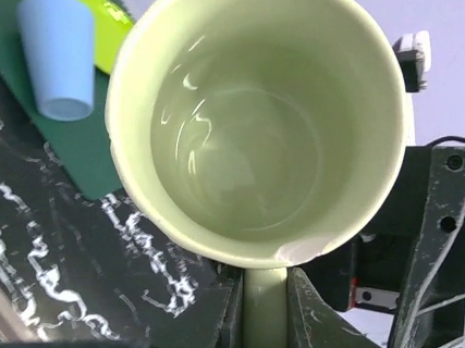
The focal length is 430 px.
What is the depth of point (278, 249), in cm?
12.6
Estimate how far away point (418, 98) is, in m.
0.694
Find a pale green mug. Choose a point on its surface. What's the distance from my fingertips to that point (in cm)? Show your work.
Where the fingertips would meet: pixel (268, 275), depth ≈ 14.9 cm
Pale green mug: pixel (258, 119), depth ≈ 15.1 cm
Forward = object depth - fingertip depth = 15.1 - 14.9 = 0.2 cm
Right of the fingertips ≈ -0.4 cm
Down from the fingertips ≈ -5.5 cm
Total distance = √(forward² + right² + down²) = √(0.2² + (-0.4)² + (-5.5)²) = 5.5 cm
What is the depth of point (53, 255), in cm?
45.9
